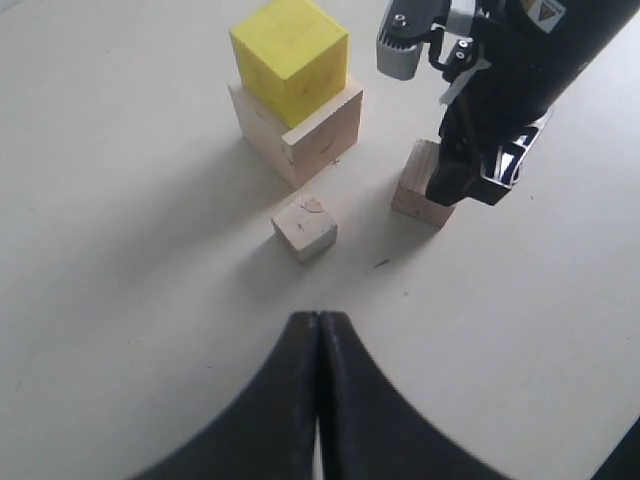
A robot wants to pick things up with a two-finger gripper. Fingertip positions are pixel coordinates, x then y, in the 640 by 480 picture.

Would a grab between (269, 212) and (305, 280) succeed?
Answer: Yes

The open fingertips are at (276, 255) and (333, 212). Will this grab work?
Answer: Yes

